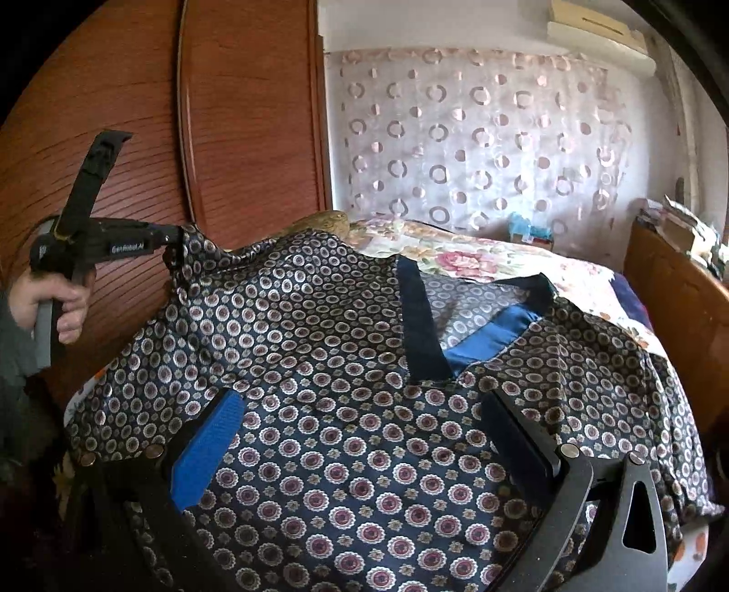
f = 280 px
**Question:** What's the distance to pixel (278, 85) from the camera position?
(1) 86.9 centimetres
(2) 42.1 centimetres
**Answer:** (1) 86.9 centimetres

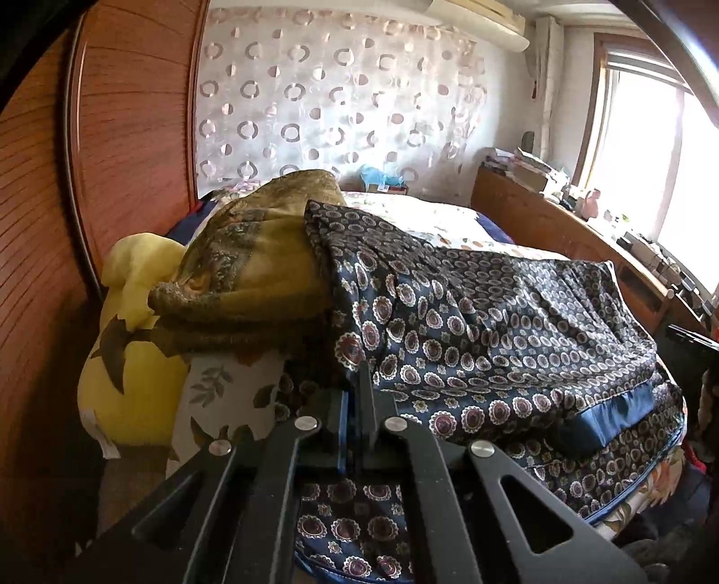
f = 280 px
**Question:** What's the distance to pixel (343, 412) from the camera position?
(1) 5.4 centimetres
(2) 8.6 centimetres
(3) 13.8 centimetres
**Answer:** (2) 8.6 centimetres

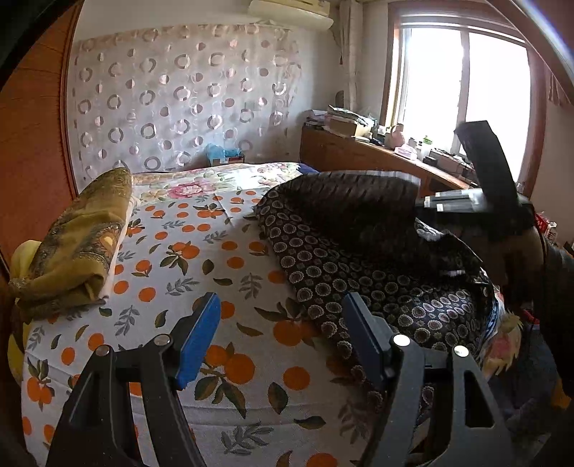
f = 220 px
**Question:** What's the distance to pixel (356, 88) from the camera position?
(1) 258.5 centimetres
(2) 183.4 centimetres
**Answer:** (2) 183.4 centimetres

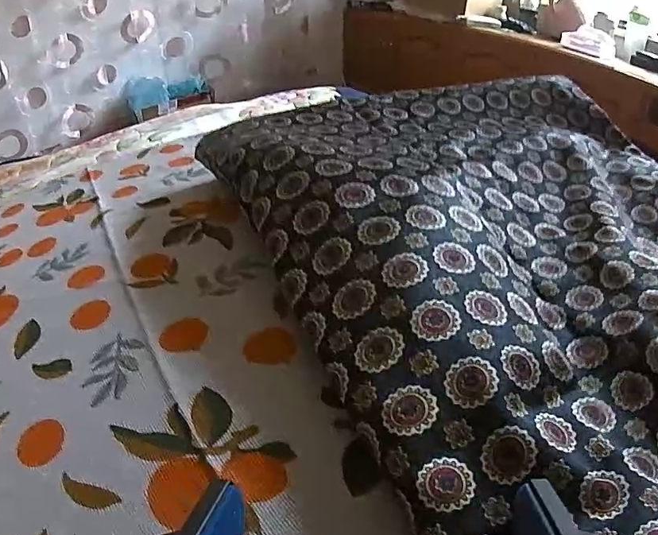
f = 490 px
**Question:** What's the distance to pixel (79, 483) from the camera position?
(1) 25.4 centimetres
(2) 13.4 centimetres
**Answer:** (2) 13.4 centimetres

